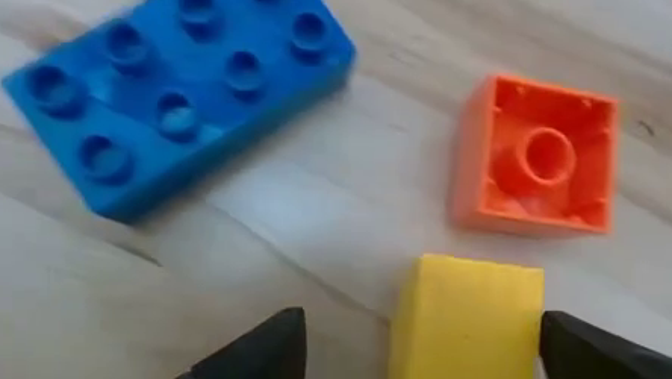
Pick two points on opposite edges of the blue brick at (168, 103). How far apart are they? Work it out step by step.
Physical size ≈ 6.4 cm
Edges: (58, 167), (329, 10)
Apparent size = √((329 − 58)² + (167 − 10)²) = 313 px
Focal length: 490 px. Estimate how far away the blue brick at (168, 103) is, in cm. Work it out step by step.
Depth = focal length × physical size ÷ apparent size = 490 × 6.4 ÷ 313 = 10.0 cm
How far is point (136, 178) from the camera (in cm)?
9.9
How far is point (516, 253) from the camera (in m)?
0.132
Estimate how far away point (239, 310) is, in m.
0.118
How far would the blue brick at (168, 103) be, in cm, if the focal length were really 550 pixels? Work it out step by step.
Depth = focal length × physical size ÷ apparent size = 550 × 6.4 ÷ 313 = 11.2 cm
